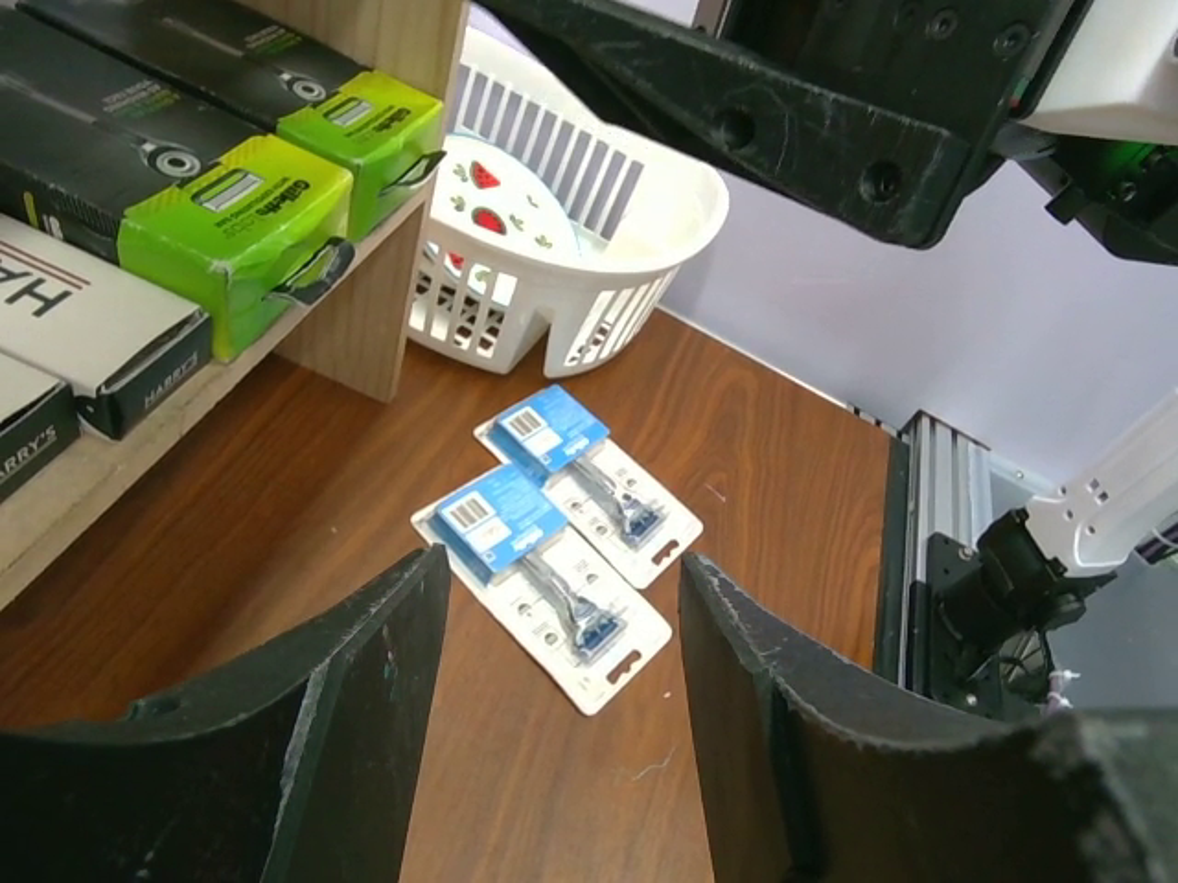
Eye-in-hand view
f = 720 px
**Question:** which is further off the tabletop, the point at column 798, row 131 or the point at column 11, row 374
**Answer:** the point at column 798, row 131

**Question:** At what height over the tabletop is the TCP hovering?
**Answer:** 34.6 cm

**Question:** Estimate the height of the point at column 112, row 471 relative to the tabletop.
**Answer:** 21.4 cm

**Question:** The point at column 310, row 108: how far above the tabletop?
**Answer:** 26.7 cm

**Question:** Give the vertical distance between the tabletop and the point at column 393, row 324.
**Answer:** 8.6 cm

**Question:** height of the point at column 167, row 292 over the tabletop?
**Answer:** 24.9 cm

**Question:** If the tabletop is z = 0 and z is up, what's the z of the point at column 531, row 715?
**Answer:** 0.0 cm

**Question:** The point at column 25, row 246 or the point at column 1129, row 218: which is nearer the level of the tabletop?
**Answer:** the point at column 25, row 246

